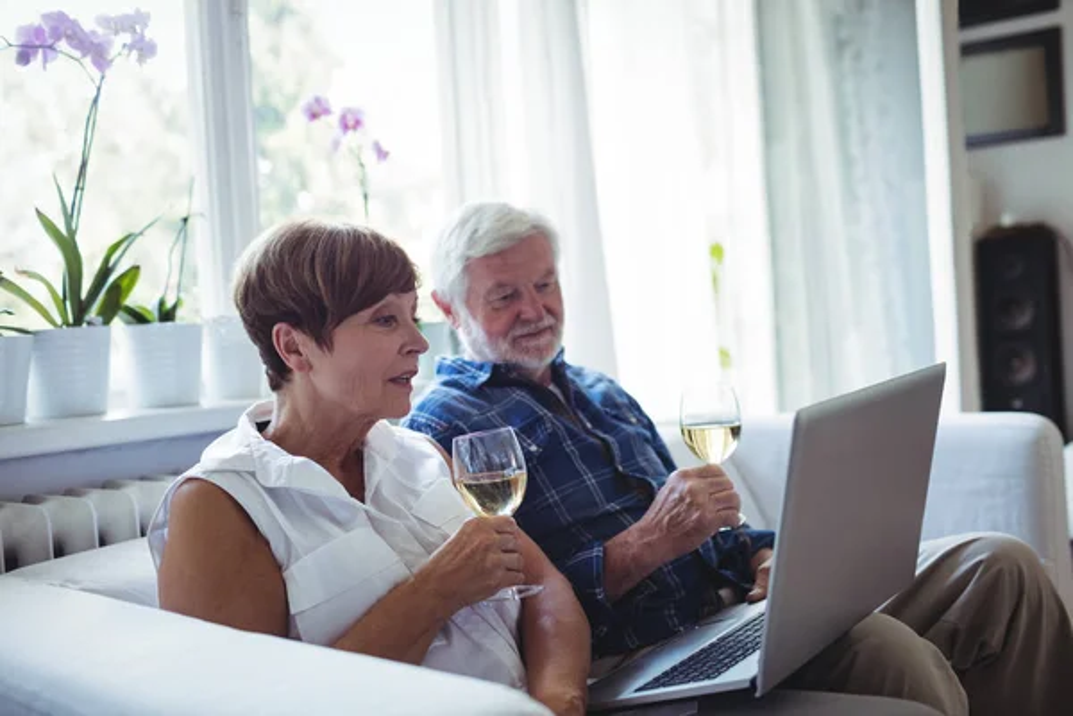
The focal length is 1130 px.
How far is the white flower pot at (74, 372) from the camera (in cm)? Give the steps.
Opposite edges: (71, 327), (71, 417)
True size: about 15.5 cm
Size in the image = 417 - 327 = 90 px
Distance from the camera = focal length * true size / size in the image = 1130 * 15.5 / 90 = 194.6 cm
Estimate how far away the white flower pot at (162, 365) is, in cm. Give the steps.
Opposite edges: (162, 322), (162, 407)
True size: about 15.8 cm
Size in the image = 407 - 322 = 85 px
Distance from the camera = focal length * true size / size in the image = 1130 * 15.8 / 85 = 210.0 cm
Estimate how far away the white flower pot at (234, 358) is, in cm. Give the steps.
Opposite edges: (234, 315), (234, 400)
True size: about 17.0 cm
Size in the image = 400 - 315 = 85 px
Distance from the camera = focal length * true size / size in the image = 1130 * 17.0 / 85 = 226.0 cm
